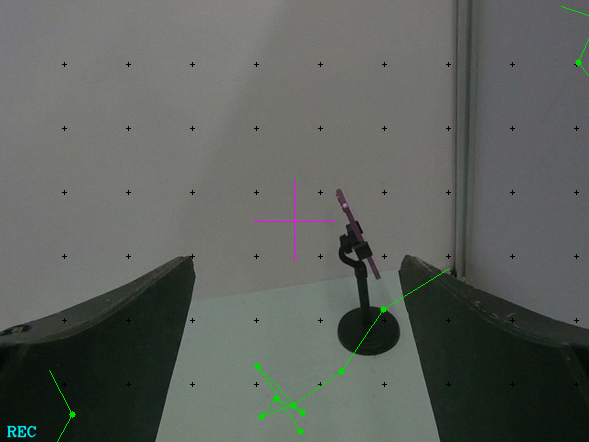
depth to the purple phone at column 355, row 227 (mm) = 527
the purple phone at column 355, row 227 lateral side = right
